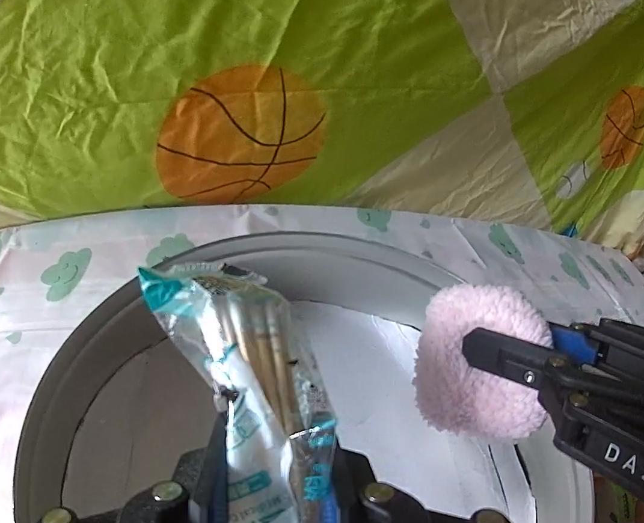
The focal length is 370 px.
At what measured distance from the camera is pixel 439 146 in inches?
14.76

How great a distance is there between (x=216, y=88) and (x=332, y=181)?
0.511 feet

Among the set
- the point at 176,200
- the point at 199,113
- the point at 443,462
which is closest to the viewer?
the point at 443,462

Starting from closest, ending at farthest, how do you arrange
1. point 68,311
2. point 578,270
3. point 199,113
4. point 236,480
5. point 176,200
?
1. point 236,480
2. point 68,311
3. point 199,113
4. point 176,200
5. point 578,270

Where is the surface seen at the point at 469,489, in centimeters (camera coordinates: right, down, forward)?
(9.1, 12.5, 17.1)

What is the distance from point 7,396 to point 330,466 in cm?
21.8

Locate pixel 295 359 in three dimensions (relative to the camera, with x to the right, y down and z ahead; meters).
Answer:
(-0.008, 0.028, 0.104)

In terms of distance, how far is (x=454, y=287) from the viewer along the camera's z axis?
17.7 cm

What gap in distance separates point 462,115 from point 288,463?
37.2cm

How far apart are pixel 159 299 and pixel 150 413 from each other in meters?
0.116

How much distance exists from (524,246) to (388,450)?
1.198ft

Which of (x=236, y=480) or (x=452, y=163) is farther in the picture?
(x=452, y=163)

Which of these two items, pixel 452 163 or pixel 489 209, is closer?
pixel 452 163

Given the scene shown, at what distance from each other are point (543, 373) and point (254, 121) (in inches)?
10.73

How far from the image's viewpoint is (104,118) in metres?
0.243

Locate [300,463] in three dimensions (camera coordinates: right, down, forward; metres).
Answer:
(-0.004, 0.051, 0.083)

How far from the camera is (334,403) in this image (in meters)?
0.204

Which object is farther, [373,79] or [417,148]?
[417,148]

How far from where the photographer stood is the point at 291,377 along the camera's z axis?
0.099m

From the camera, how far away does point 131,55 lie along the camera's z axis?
218mm

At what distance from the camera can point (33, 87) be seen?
19.9cm

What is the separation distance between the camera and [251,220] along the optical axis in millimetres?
348

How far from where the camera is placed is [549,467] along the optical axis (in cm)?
15.9
